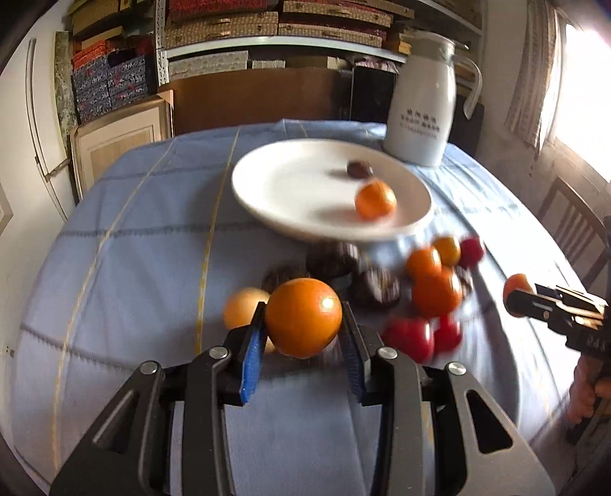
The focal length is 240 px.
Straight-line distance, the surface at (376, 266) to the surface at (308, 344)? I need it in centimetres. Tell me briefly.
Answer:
12.0 centimetres or so.
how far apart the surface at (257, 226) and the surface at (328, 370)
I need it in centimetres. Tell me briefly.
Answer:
I'd say 16.7 centimetres.
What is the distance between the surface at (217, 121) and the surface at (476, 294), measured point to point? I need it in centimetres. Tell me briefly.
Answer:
Roughly 117.2 centimetres.
